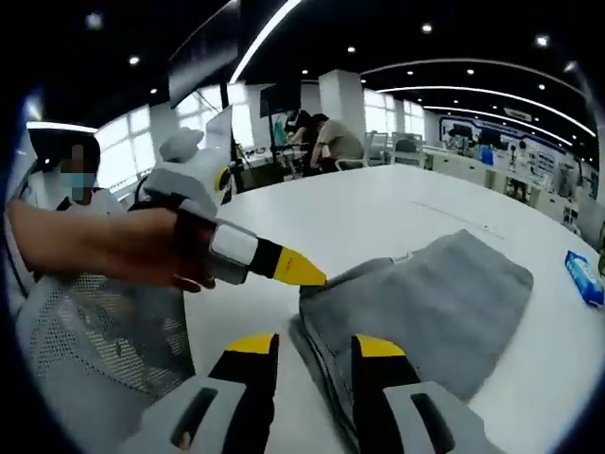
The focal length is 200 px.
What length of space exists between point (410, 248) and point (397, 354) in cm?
25.8

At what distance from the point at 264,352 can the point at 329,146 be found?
215.6 centimetres

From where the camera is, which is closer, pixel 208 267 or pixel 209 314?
pixel 208 267

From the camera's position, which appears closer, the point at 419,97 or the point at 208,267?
the point at 208,267

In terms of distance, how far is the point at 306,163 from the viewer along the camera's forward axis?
223.1 cm

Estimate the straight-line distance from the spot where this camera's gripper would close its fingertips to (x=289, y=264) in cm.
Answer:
4.8

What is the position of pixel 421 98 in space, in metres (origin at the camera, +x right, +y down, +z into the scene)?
(3.386, -4.372, 4.238)

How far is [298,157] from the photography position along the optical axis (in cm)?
219.1

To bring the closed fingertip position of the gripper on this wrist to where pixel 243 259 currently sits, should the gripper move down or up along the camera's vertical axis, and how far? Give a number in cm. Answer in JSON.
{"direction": "up", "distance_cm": 4.4}

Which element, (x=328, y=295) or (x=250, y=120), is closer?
(x=328, y=295)

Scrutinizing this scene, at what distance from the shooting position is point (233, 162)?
0.686 m

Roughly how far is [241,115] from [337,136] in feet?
9.276

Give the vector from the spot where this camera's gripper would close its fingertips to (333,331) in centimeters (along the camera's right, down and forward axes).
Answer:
(1.0, 2.9, 4.6)

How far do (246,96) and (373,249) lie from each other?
15.068ft

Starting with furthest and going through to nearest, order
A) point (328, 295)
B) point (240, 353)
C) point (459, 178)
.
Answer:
point (459, 178)
point (328, 295)
point (240, 353)

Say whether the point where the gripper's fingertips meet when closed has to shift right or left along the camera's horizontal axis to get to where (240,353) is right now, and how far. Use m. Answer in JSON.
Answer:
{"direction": "left", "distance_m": 0.045}

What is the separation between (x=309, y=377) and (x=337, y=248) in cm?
21.2

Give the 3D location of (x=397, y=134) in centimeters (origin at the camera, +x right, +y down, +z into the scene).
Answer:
(123.2, -151.3, 234.1)

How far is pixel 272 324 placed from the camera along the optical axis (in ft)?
0.646

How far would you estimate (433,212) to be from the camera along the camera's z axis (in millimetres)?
428

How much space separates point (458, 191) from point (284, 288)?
74.4cm

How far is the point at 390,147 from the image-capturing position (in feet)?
8.138

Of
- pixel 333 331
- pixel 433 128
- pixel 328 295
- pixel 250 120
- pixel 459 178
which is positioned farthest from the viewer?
pixel 433 128

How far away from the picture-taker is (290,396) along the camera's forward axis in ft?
0.416

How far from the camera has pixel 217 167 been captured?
0.151m

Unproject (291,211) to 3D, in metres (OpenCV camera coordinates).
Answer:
(-0.045, -0.074, 0.482)

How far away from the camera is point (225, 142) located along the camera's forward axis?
65.8cm
